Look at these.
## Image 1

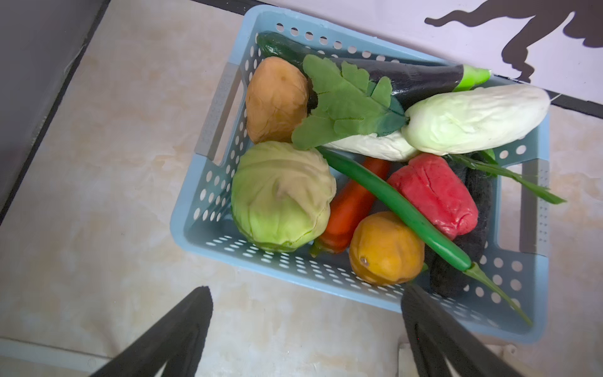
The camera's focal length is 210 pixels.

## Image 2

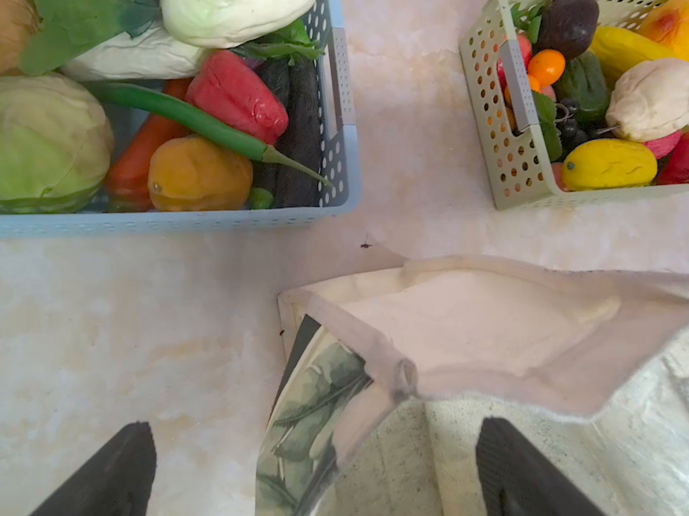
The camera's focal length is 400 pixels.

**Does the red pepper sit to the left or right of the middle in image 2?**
Left

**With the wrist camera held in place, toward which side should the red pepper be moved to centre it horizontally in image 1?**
Left

